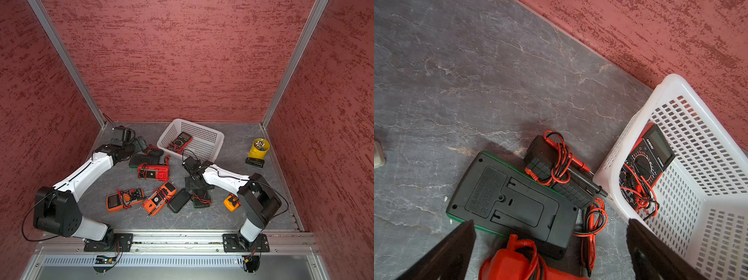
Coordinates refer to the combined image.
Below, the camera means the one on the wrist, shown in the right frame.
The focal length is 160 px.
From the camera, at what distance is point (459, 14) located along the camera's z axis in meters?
0.26

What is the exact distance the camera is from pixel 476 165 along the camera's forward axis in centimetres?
20.2

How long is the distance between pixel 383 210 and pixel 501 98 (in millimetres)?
204

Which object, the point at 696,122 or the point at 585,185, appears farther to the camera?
the point at 696,122

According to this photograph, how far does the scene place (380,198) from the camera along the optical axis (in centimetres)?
17.7

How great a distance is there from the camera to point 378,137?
187mm

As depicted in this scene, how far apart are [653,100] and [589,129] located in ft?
0.39

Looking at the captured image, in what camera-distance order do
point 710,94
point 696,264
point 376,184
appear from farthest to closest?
point 710,94, point 696,264, point 376,184

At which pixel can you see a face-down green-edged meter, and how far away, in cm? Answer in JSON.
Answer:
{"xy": [514, 201], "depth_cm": 21.0}

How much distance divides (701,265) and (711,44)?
0.41 metres

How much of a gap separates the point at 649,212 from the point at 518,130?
0.998 ft

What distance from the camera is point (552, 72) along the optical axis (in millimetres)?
319

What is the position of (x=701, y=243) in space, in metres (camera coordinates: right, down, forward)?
(0.301, 0.209, 0.364)

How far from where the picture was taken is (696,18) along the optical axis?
0.987 ft

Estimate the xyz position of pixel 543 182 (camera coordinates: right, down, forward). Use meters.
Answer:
(-0.025, 0.055, 0.215)

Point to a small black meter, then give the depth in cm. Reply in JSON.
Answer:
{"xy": [536, 151], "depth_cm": 21.0}

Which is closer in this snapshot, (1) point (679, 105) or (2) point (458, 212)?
(2) point (458, 212)

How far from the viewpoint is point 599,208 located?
269 millimetres

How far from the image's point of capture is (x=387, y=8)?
0.717 feet
